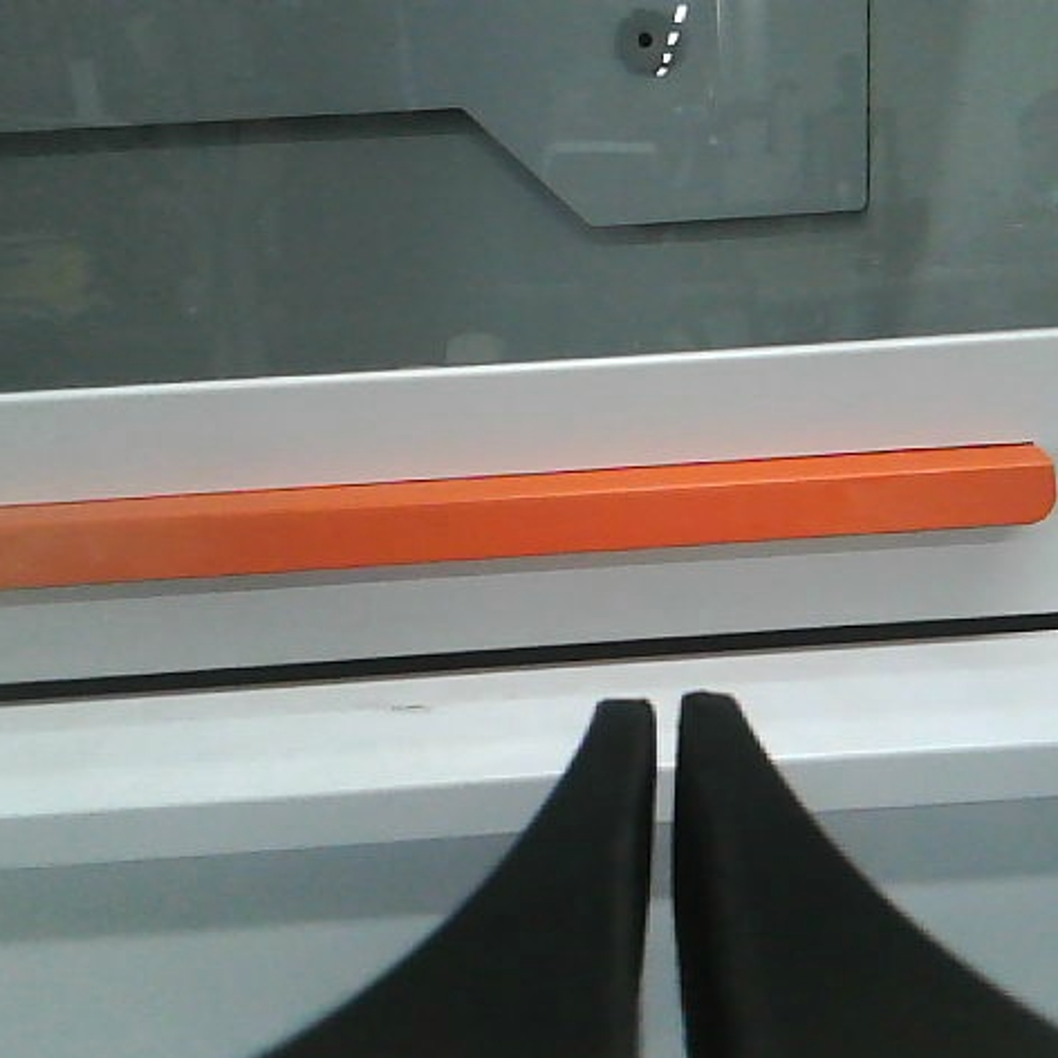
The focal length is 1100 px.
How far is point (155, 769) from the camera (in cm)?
35.1
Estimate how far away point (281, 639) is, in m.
0.39
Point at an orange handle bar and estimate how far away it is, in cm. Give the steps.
Location: (509, 516)
Edge pixels: (498, 475), (503, 560)
Size in pixels = sqrt((503 - 498)^2 + (560 - 475)^2) = 85 px
True size: about 3.0 cm
Depth = focal length * true size / size in pixels = 1100 * 3.0 / 85 = 38.8 cm
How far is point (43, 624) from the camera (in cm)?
38.1
